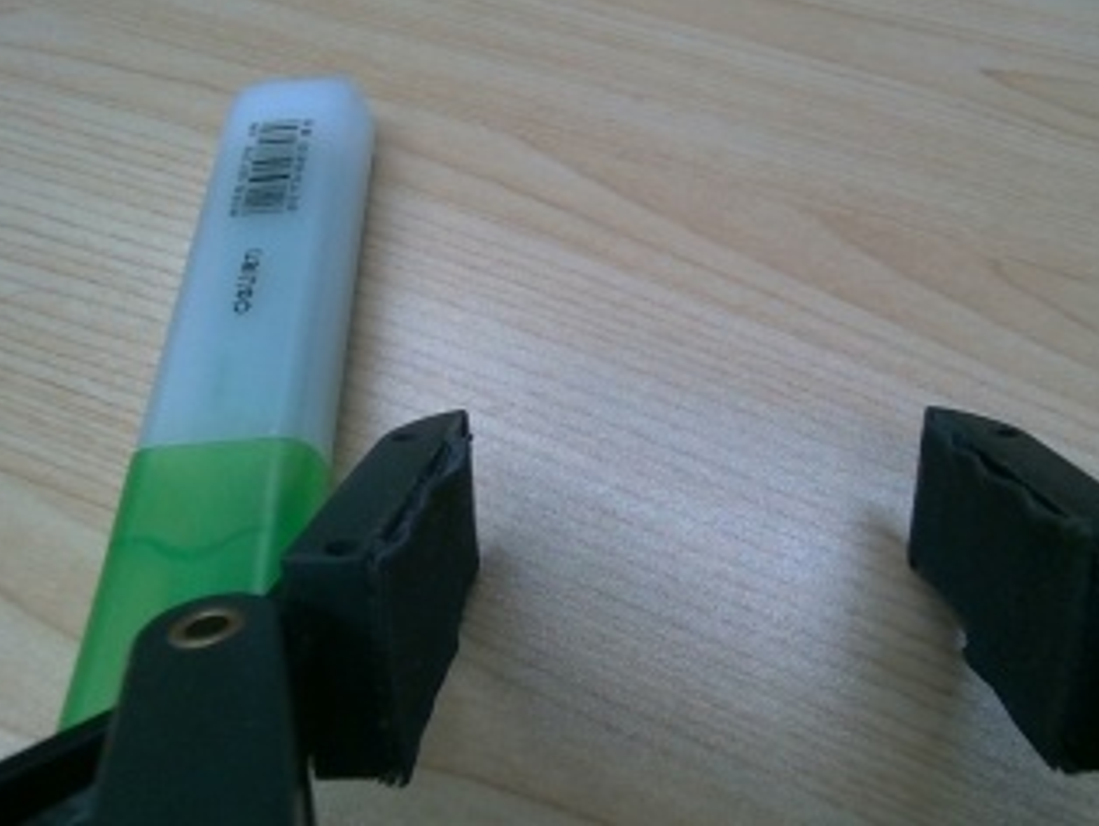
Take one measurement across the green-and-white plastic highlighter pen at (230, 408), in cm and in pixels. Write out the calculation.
Physical size ~ 2.5 cm
Edge pixels: (155, 387), (330, 437)
Apparent size = sqrt((330 - 155)**2 + (437 - 387)**2) = 182 px
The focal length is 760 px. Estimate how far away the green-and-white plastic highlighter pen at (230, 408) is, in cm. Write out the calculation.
Distance = focal length * physical size / apparent size = 760 * 2.5 / 182 = 10.4 cm
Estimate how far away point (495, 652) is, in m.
0.102
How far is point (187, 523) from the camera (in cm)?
9.6
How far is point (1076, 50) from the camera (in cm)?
16.9
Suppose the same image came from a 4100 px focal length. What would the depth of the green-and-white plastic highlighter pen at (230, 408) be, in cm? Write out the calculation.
Distance = focal length * physical size / apparent size = 4100 * 2.5 / 182 = 56.3 cm
